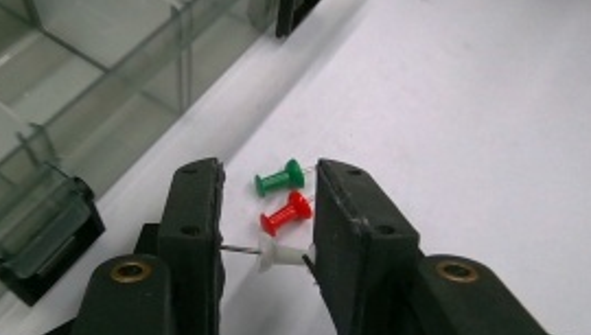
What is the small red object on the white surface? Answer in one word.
Pushpin
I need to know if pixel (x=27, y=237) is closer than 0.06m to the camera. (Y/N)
N
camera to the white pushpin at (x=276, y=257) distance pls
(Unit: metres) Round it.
0.13m or so.
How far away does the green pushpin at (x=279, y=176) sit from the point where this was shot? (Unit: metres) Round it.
The green pushpin at (x=279, y=176) sits about 0.14m away.
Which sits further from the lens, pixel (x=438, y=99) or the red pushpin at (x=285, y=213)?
I think pixel (x=438, y=99).
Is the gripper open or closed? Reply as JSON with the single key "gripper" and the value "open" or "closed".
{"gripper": "open"}
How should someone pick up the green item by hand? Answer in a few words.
By its plastic head, avoiding the point
